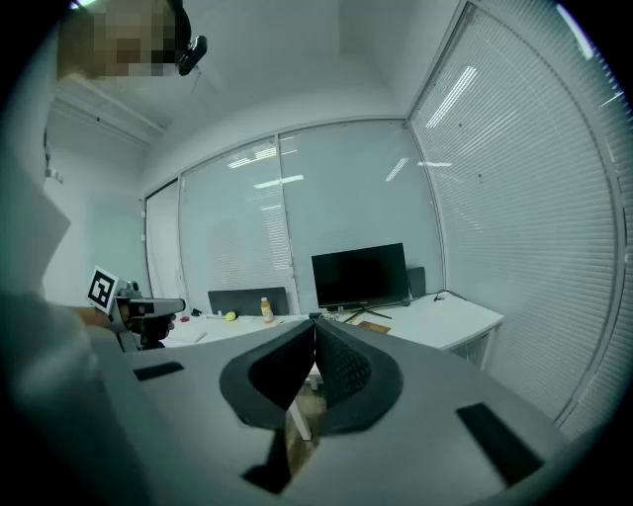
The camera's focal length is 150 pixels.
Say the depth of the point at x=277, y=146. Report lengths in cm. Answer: About 117.5 cm
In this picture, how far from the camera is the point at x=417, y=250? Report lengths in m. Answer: About 1.067 m
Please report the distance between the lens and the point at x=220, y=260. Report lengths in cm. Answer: About 123.5 cm
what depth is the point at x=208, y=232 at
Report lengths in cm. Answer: About 125.3 cm
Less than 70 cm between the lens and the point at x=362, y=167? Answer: No
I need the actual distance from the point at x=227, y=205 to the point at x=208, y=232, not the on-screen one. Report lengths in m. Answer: About 0.339 m
